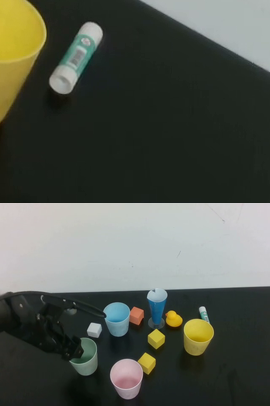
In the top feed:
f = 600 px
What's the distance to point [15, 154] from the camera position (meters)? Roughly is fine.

0.45 m

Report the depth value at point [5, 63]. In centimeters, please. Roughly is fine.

40 cm

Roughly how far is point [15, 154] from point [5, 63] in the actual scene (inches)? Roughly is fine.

3 in

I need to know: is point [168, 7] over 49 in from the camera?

nope

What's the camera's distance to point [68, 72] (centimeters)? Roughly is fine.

51 cm

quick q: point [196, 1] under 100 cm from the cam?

yep

